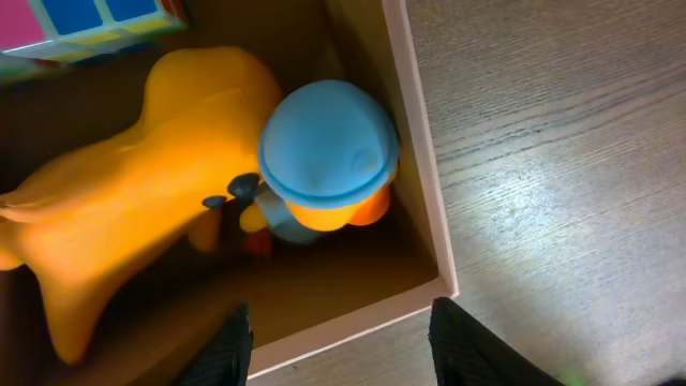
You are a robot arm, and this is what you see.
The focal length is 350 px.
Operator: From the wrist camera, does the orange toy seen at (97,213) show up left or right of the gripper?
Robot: left
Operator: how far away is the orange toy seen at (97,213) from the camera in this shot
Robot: 13 centimeters
